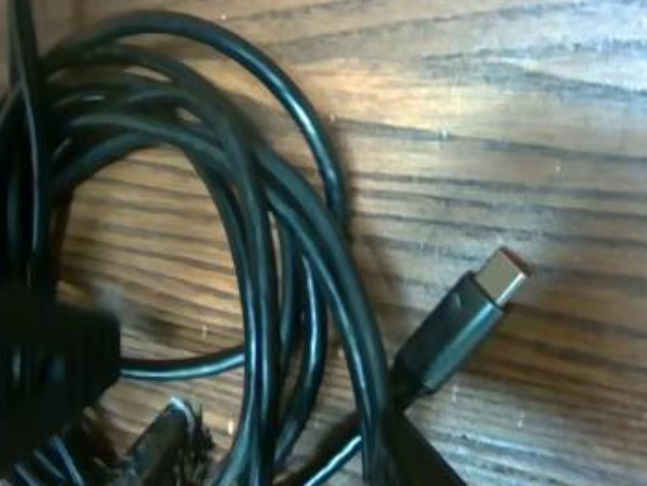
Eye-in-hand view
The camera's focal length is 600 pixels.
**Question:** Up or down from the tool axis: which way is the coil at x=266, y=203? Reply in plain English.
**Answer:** It's up.

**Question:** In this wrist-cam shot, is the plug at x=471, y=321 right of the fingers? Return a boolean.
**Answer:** True

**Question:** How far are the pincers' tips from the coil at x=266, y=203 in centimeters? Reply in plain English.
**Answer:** It measures 4.6 cm.

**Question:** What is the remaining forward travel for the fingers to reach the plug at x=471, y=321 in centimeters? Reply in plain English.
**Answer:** Roughly 2.4 cm.

